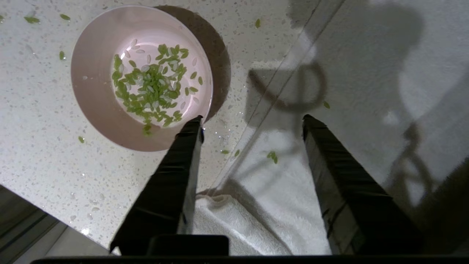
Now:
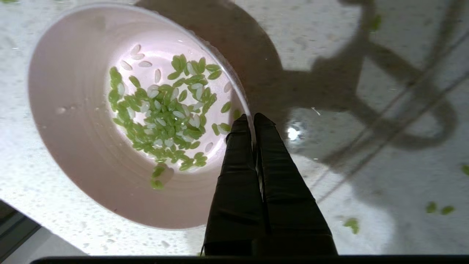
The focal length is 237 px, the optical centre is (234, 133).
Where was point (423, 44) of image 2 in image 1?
[284, 34]
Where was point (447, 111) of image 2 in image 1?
[305, 70]
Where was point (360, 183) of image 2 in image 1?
[271, 123]
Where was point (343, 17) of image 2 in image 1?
[240, 21]
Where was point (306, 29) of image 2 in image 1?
[222, 29]
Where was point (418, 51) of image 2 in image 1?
[283, 38]
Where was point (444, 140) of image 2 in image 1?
[309, 88]
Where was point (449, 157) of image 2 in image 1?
[315, 98]
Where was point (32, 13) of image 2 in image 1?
[52, 28]
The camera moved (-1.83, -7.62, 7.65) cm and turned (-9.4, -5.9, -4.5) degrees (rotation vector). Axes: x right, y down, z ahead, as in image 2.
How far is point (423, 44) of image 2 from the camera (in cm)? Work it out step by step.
Match in image 1: (284, 34)
Lens distortion: small
With the camera's turn undone = (284, 34) rotated by (9.4, 5.9, 4.5) degrees = (326, -14)
Parallax in x = 326 − 423 = -97 px
Pixels from centre = 326 − 234 = 92 px
Depth = (focal length × move right − pixels from centre × move ahead) ÷ parallax = (237 × (-1.83) − 92 × 7.65) ÷ (-97) = (-433.71 − 703.8) ÷ (-97) = -1137.51 ÷ (-97) = 11.7 cm
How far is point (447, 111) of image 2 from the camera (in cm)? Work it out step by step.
Match in image 1: (305, 70)
Lens distortion: small
With the camera's turn undone = (305, 70) rotated by (9.4, 5.9, 4.5) degrees = (345, 30)
Parallax in x = 345 − 447 = -102 px
Pixels from centre = 345 − 234 = 111 px
Depth = (focal length × move right − pixels from centre × move ahead) ÷ parallax = (237 × (-1.83) − 111 × 7.65) ÷ (-102) = (-433.71 − 849.15) ÷ (-102) = -1282.86 ÷ (-102) = 12.6 cm
